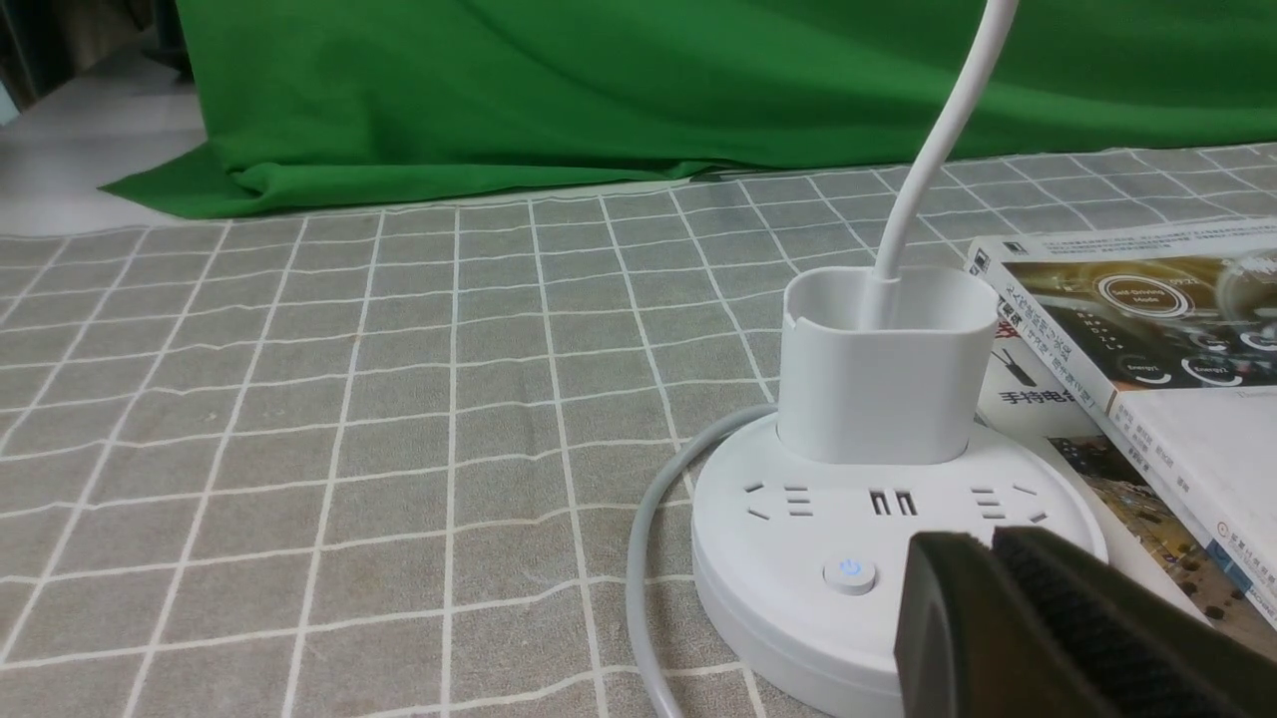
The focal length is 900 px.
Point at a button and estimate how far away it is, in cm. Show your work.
Position in the image: (849, 571)
Edges: (823, 570), (875, 581)
Size in pixels = √((875 - 823)² + (581 - 570)²) = 53 px
Actual size ≈ 1.5 cm
Depth = focal length · actual size / size in pixels = 900 · 1.5 / 53 = 25.5 cm
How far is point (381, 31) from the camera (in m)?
0.565
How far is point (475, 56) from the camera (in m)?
0.580
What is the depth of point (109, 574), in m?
0.318
